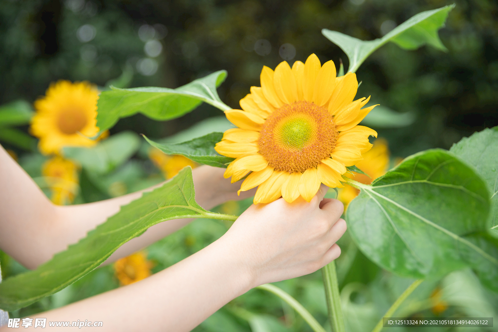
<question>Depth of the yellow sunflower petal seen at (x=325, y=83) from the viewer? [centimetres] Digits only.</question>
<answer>28.4</answer>
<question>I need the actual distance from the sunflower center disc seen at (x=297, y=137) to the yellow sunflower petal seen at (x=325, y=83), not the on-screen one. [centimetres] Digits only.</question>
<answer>4.2</answer>
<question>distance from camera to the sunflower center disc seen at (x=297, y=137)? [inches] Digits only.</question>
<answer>11.5</answer>
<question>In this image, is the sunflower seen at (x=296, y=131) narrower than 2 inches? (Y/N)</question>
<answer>N</answer>
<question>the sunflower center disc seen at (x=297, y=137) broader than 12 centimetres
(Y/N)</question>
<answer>N</answer>
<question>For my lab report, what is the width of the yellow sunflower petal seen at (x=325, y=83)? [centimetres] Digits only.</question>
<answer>1.4</answer>
